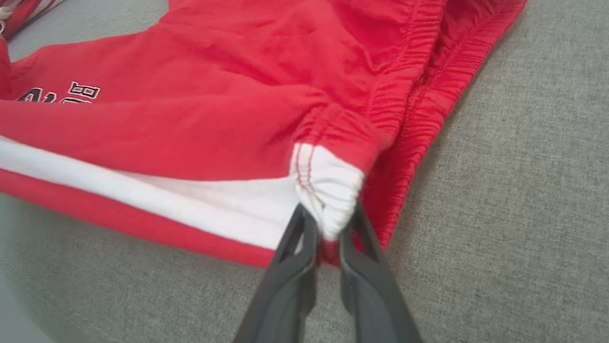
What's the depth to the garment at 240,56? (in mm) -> 216 mm
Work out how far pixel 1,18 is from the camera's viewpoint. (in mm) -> 440 mm
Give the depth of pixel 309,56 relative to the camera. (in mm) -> 196 mm
